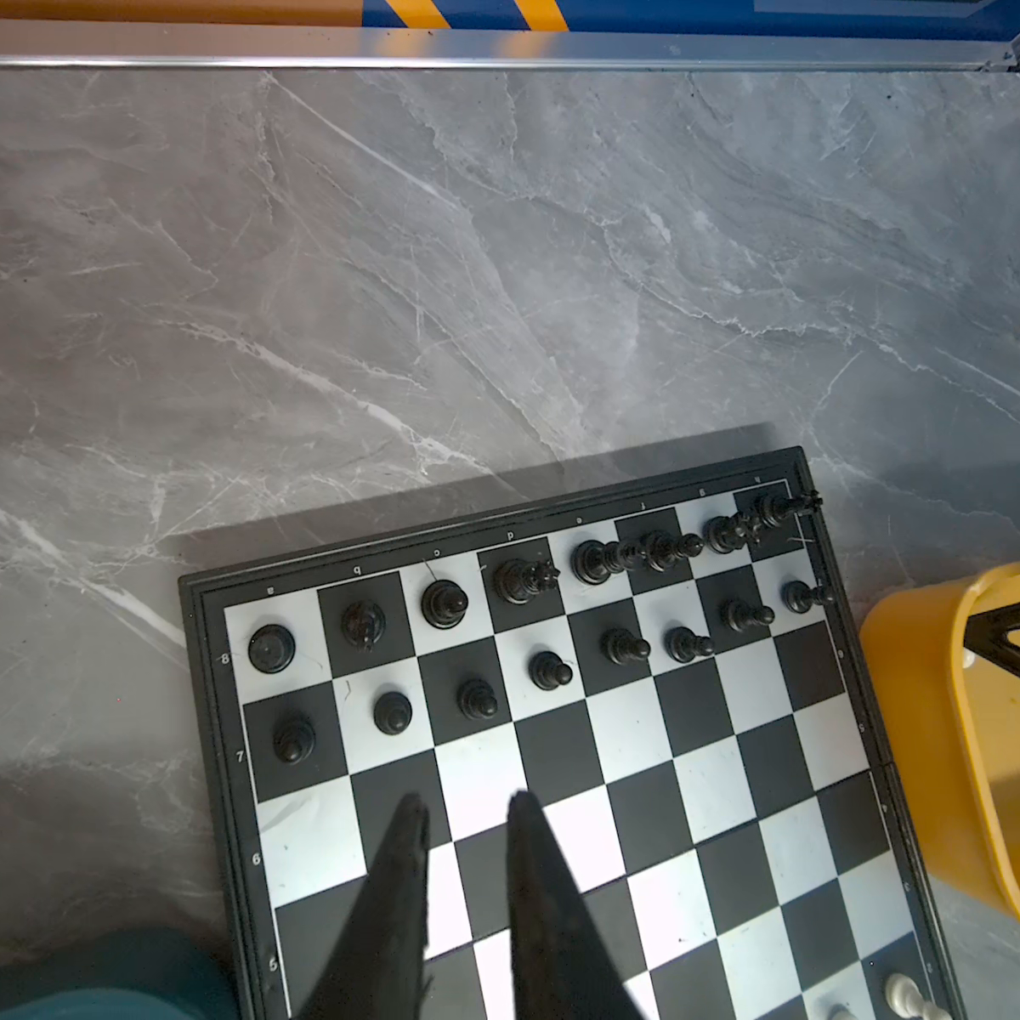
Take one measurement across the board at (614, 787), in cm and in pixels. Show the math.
Actual size ~ 31.5 cm
Edge pixels: (225, 870), (883, 731)
Apparent size = sqrt((883 - 225)**2 + (870 - 731)**2) = 673 px
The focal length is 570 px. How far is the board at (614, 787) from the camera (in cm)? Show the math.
Depth = focal length * actual size / apparent size = 570 * 31.5 / 673 = 26.7 cm
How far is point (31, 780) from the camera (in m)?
0.221
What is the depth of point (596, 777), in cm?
25.4
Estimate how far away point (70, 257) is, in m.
0.258
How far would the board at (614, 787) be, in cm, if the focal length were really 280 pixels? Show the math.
Depth = focal length * actual size / apparent size = 280 * 31.5 / 673 = 13.1 cm
